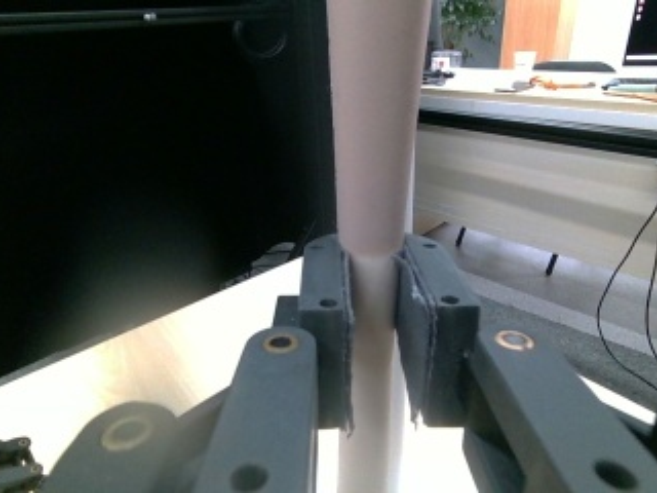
Work out how far the surface at (x=237, y=93) is from the camera's viewpoint. (Unit: feet) Round it. 5 feet.
Using depth, how far is the spoon handle @ (x=372, y=132) from the surface at (x=491, y=142), in feet? Round it. 5 feet.
How far off is the surface at (x=391, y=253) from the surface at (x=532, y=58), in feet? Round it. 6 feet.
